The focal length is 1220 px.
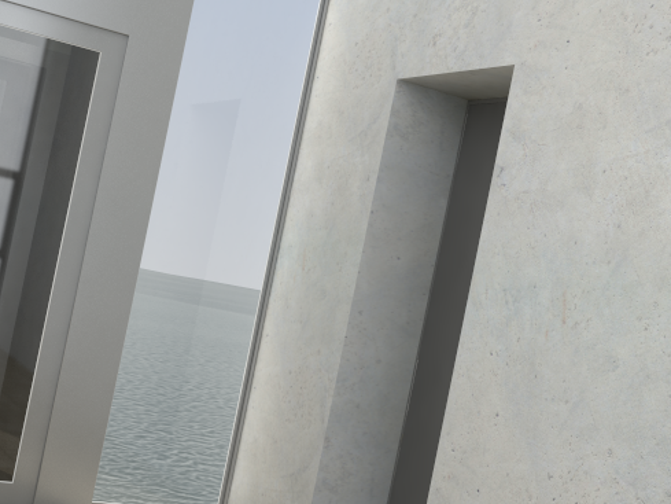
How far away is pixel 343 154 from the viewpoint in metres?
5.39

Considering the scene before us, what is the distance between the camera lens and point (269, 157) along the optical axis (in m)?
5.84

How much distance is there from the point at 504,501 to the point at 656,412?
0.74 metres

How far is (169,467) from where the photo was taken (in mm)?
5737

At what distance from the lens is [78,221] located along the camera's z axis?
540 centimetres

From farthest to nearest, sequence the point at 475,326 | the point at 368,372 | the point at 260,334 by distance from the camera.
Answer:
the point at 260,334, the point at 368,372, the point at 475,326

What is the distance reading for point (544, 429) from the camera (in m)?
3.68

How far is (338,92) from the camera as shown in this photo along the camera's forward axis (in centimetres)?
557

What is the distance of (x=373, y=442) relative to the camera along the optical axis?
5.12 meters

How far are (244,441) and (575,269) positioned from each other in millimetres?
2536

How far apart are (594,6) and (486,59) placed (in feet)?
2.06

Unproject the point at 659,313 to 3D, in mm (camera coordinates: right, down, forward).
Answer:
(893, 170, 3299)

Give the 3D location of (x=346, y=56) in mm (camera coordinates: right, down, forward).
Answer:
(53, -885, 5567)

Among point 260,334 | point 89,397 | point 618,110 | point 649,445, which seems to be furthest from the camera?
point 260,334

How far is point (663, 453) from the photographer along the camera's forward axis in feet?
10.4

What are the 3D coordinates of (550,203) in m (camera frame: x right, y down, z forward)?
(0.69, -0.15, 3.87)

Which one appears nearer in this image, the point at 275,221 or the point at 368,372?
the point at 368,372

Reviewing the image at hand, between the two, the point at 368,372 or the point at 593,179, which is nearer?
the point at 593,179

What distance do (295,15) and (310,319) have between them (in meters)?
1.50

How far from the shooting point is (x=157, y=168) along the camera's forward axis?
5505 mm

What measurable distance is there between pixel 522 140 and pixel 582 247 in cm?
57

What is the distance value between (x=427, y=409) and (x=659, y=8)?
6.82 ft

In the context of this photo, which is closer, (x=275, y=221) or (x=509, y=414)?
(x=509, y=414)
